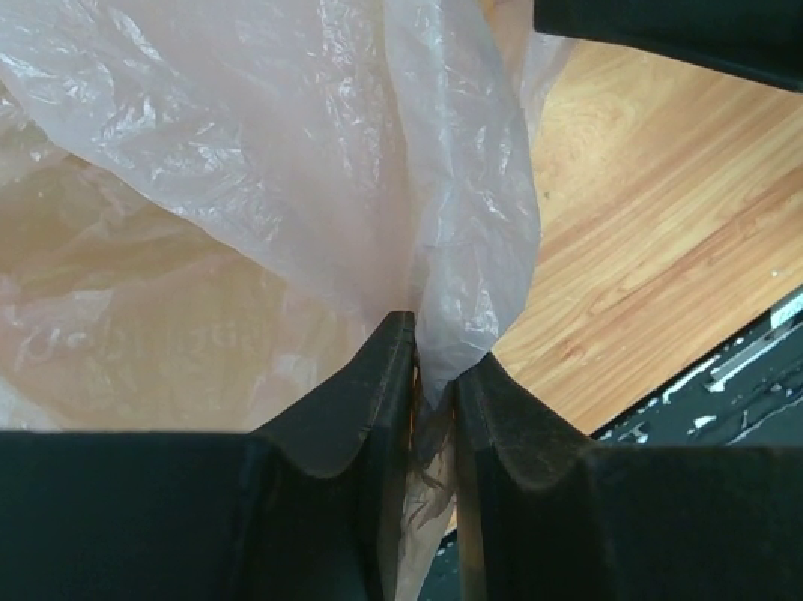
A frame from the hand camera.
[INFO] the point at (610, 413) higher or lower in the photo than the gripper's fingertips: Lower.
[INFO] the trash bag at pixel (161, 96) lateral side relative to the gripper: Left.
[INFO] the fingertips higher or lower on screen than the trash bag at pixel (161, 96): Lower.
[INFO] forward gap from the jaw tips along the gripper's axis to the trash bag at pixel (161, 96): 83 millimetres.
